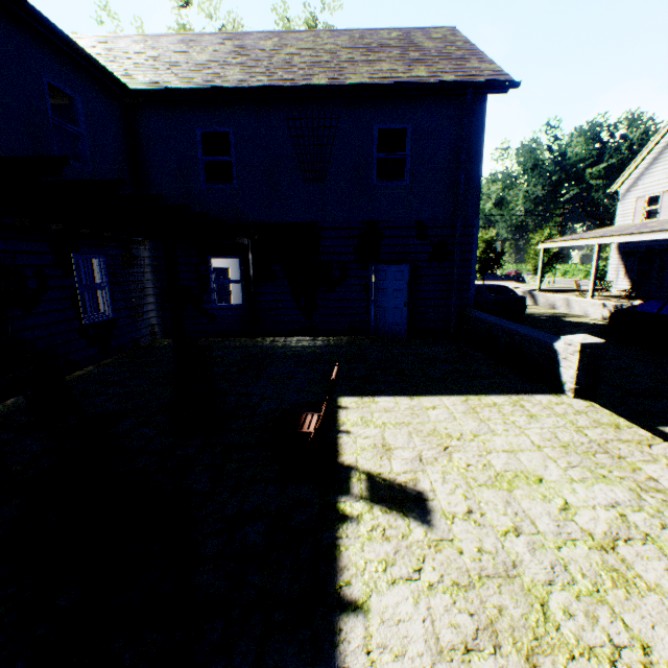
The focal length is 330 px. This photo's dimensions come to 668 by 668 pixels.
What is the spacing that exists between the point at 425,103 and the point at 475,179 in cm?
249

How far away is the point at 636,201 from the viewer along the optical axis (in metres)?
21.2

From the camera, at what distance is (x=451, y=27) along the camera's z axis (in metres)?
13.2

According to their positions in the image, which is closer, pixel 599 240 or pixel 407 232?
pixel 407 232

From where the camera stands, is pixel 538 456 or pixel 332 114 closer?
pixel 538 456

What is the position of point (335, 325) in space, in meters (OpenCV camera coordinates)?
(0.05, -0.28, 10.55)

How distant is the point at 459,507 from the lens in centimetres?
314

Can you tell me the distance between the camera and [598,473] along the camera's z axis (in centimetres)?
361

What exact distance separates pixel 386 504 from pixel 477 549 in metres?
0.83

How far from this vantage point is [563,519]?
2.98 metres

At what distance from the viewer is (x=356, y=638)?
2059mm

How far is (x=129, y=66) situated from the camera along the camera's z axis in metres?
10.5

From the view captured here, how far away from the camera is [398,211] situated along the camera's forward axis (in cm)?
984

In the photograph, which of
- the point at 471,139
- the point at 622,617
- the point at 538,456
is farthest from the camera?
the point at 471,139

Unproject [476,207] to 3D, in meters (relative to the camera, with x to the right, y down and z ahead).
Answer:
(4.18, -3.72, 9.80)

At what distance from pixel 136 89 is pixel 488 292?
50.2 feet

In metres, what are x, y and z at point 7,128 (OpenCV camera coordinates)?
(-5.79, -3.64, 5.93)

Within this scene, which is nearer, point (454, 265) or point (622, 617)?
point (622, 617)

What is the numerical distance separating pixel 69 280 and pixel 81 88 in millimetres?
4507

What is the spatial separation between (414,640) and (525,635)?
688mm

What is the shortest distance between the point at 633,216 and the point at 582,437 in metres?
25.0

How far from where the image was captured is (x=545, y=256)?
116ft

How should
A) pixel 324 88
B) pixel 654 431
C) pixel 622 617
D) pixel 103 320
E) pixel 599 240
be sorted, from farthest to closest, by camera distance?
pixel 599 240, pixel 324 88, pixel 103 320, pixel 654 431, pixel 622 617
